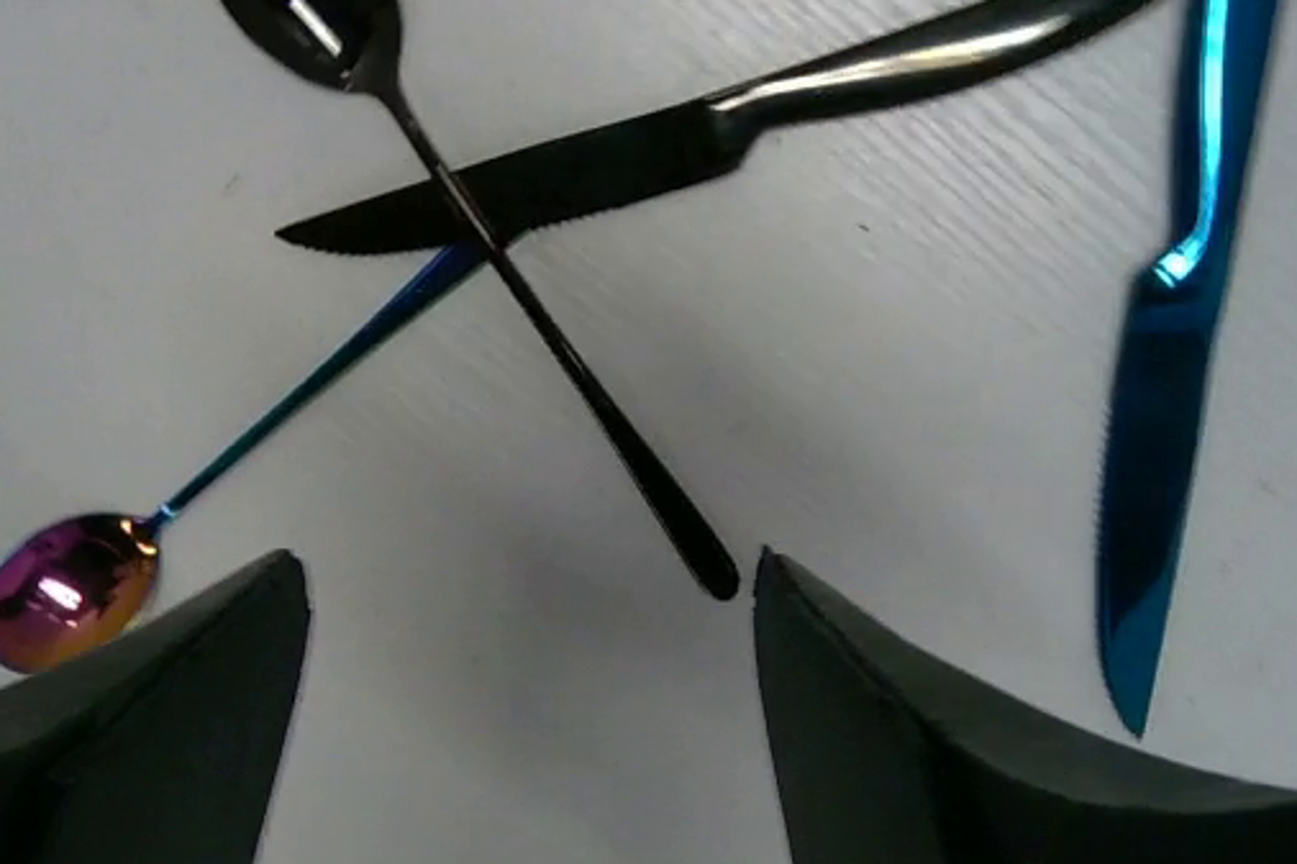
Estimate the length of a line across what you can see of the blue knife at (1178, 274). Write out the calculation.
Physical size ≈ 1.8 cm
Endpoints: (1146, 269), (1227, 284)
Apparent size = √((1227 − 1146)² + (284 − 269)²) = 82 px
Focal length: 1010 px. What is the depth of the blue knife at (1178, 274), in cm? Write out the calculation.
Depth = focal length × physical size / apparent size = 1010 × 1.8 / 82 = 22.2 cm
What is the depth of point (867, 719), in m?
0.09
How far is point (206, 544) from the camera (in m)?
0.29
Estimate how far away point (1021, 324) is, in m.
0.23
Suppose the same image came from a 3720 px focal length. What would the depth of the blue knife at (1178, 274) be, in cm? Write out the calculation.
Depth = focal length × physical size / apparent size = 3720 × 1.8 / 82 = 81.7 cm
